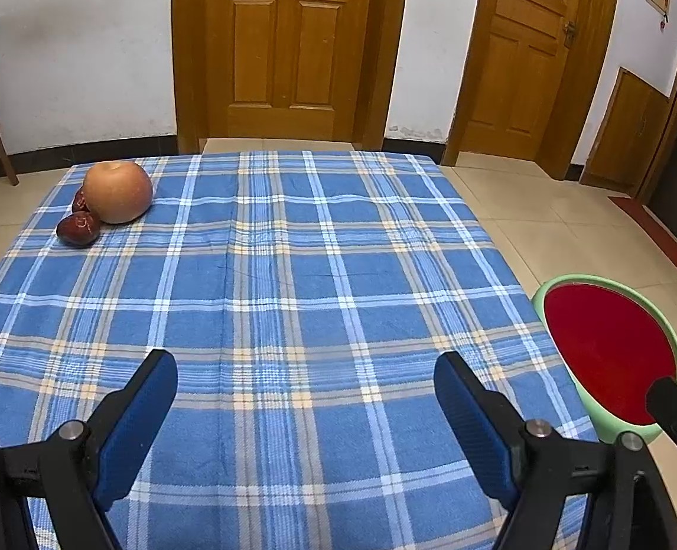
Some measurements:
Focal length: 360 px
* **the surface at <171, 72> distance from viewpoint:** 1246 millimeters.
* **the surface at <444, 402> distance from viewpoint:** 104 millimeters.
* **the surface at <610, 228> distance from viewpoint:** 1662 millimeters.
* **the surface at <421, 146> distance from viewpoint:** 1718 millimeters.
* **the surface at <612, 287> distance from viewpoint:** 394 millimeters.
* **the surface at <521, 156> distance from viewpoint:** 2094 millimeters.
